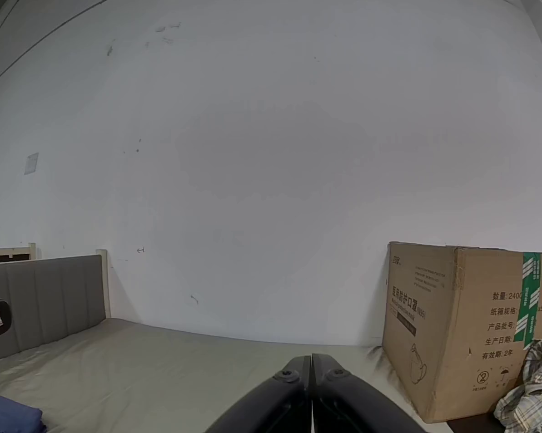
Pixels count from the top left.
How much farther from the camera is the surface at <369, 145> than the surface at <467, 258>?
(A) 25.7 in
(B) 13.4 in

A

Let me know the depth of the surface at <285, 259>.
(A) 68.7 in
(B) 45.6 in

B

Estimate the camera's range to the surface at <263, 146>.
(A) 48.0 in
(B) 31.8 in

A

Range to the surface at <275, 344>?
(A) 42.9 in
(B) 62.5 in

A

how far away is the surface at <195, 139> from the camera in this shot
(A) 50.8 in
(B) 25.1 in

A

